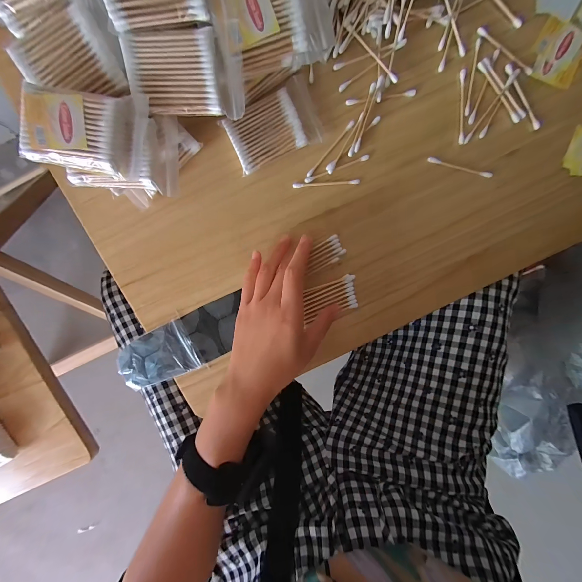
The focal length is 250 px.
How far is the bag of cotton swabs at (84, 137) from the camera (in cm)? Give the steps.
Opposite edges: (19, 117), (145, 133)
Real size ~ 9.9 cm
Size in the image = sqrt((145 - 19)**2 + (133 - 117)**2) = 127 px
Distance from the camera = focal length * real size / size in the image = 250 * 9.9 / 127 = 19.5 cm
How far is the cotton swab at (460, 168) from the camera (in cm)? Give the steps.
Opposite edges: (427, 159), (492, 176)
Real size ~ 7.4 cm
Size in the image = sqrt((492 - 427)**2 + (176 - 159)**2) = 67 px
Distance from the camera = focal length * real size / size in the image = 250 * 7.4 / 67 = 27.6 cm
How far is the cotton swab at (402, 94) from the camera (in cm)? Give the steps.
Opposite edges: (345, 104), (416, 93)
Real size ~ 7.4 cm
Size in the image = sqrt((416 - 345)**2 + (104 - 93)**2) = 72 px
Distance from the camera = focal length * real size / size in the image = 250 * 7.4 / 72 = 25.7 cm
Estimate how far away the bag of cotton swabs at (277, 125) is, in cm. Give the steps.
Opposite edges: (231, 143), (314, 105)
Real size ~ 9.3 cm
Size in the image = sqrt((314 - 231)**2 + (143 - 105)**2) = 91 px
Distance from the camera = focal length * real size / size in the image = 250 * 9.3 / 91 = 25.5 cm
